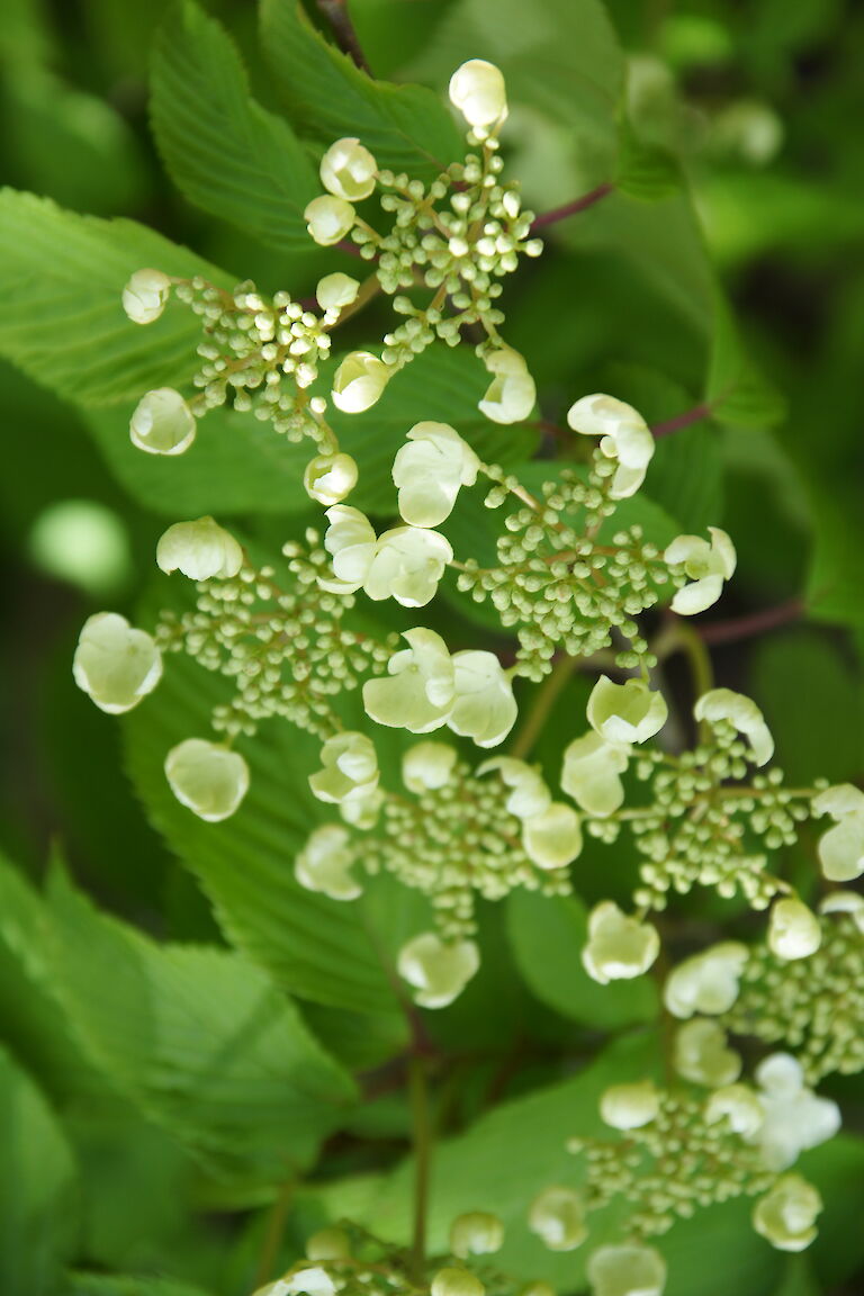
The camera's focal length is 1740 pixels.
When you look at this picture and think about how far things are from the camera, which would you say is nearer, the green leaf located at [196, 1043] or the pale yellow-green bud located at [116, 663]? Use a full sentence.

Comparing how far the green leaf located at [196, 1043] and the pale yellow-green bud located at [116, 663] are from the camera, the nearer is the pale yellow-green bud.

